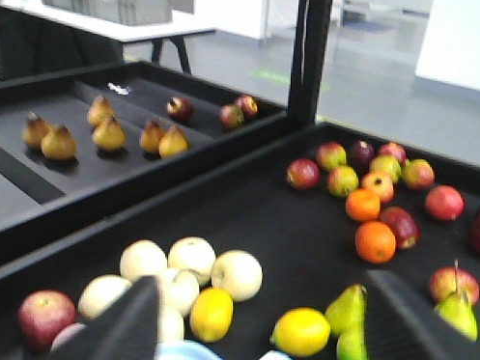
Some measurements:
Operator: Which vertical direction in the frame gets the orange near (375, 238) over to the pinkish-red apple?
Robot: down
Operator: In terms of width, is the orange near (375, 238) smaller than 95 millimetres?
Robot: yes
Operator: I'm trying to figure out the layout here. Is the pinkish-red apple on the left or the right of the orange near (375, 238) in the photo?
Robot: left
